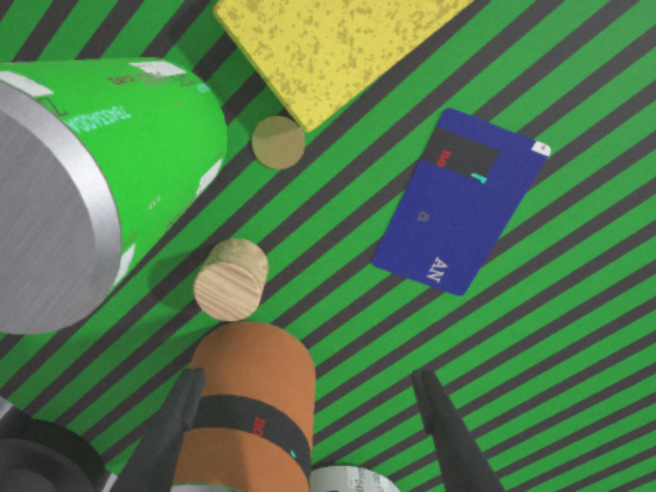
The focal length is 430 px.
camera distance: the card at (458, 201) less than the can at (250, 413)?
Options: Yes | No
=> No
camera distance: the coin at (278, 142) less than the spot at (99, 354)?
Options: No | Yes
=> Yes
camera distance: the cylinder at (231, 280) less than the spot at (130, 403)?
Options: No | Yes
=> Yes
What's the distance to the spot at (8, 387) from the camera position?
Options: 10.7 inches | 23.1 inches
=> 10.7 inches
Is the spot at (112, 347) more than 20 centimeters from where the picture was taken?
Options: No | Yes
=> Yes
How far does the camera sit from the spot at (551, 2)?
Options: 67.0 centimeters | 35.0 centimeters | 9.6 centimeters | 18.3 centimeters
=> 18.3 centimeters
